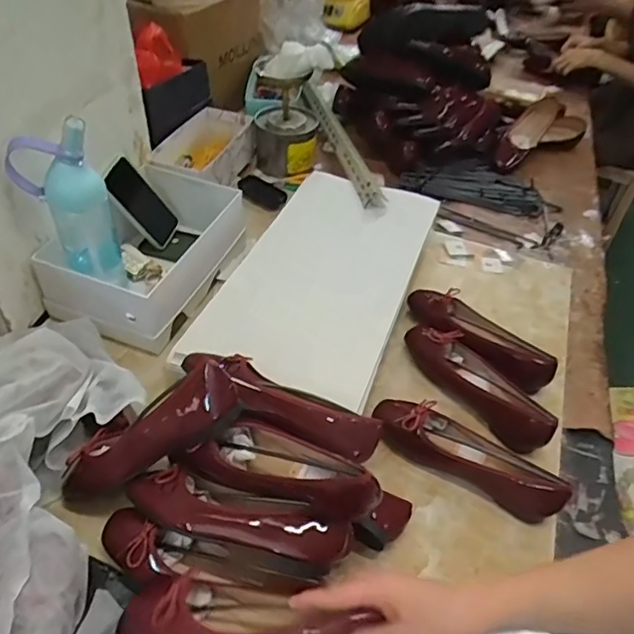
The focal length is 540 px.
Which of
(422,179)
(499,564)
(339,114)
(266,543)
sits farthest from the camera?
(339,114)

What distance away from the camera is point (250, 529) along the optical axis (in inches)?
23.09

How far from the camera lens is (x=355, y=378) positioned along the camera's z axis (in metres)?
0.810

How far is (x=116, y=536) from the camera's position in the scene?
0.612 metres

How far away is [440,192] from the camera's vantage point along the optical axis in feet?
3.979

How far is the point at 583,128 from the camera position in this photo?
4.445 feet

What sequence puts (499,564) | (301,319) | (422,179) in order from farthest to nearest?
1. (422,179)
2. (301,319)
3. (499,564)

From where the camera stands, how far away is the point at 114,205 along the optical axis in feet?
2.895

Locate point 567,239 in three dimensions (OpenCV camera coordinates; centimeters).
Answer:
(50.6, -15.6, 109.1)

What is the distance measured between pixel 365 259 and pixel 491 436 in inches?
13.33

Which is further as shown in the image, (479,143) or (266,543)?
(479,143)

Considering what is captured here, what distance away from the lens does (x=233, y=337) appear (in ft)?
2.525

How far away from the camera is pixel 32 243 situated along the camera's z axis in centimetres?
75.6

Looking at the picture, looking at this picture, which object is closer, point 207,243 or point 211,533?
point 211,533

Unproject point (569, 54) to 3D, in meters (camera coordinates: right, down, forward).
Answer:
(0.697, -0.725, 1.493)

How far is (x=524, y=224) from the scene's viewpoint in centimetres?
113.3

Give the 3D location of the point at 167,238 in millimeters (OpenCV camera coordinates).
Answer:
(-284, -148, 1025)

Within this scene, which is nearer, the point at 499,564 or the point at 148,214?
the point at 499,564

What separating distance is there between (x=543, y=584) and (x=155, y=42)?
3.404 feet

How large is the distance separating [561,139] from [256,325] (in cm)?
97.7

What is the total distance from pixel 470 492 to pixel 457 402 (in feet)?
0.465

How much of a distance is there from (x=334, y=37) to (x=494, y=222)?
0.913 metres

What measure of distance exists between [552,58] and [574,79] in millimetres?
136
